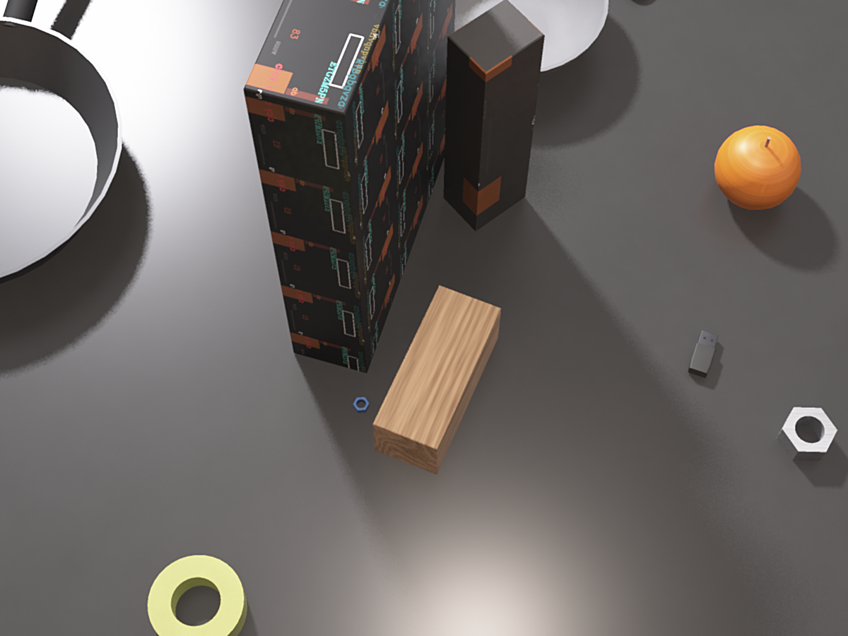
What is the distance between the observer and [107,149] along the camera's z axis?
1.031 m

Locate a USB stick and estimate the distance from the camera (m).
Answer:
(703,354), 0.970 m

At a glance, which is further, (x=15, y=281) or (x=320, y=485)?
(x=15, y=281)

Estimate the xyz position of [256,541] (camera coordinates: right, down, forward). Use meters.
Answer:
(-0.111, 0.148, 0.917)

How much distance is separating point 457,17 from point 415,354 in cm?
32.4

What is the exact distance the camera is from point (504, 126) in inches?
36.52

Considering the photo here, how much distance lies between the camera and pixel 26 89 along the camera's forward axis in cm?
108.1

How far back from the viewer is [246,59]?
109.9 cm

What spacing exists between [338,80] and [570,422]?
347mm

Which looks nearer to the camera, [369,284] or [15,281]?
[369,284]

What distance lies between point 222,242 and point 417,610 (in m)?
0.312

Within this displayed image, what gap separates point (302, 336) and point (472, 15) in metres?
0.329

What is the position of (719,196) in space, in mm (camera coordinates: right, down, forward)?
(223, -91, 1040)

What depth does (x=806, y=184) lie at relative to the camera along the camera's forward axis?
104.6 cm

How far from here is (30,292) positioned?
1.002 meters

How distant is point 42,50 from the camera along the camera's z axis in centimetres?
106.5

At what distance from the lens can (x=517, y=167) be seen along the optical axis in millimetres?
991

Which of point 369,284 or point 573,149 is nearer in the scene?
point 369,284
